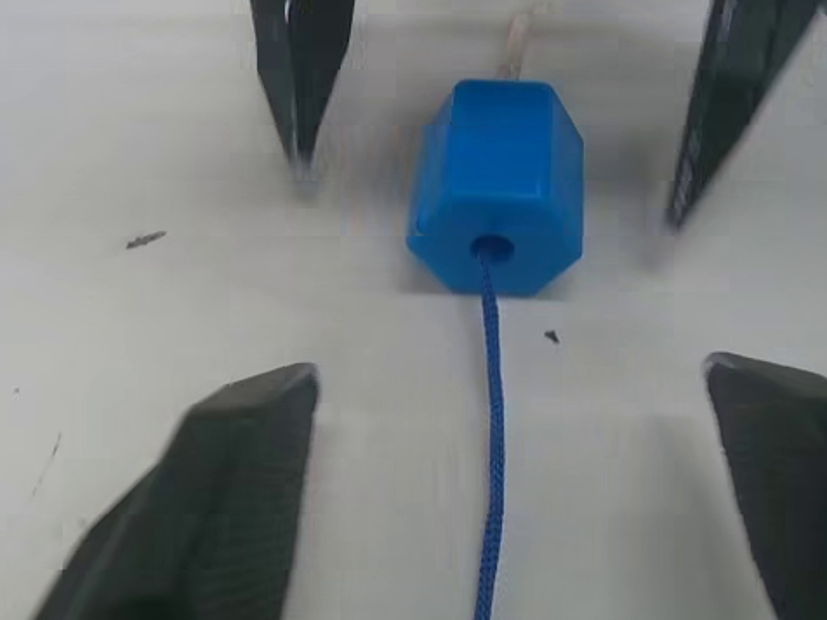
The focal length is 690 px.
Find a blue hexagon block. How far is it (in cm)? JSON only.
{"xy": [499, 171], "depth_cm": 11.7}
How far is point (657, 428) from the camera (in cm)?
11.8
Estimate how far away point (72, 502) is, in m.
0.115
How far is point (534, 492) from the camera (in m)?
0.112
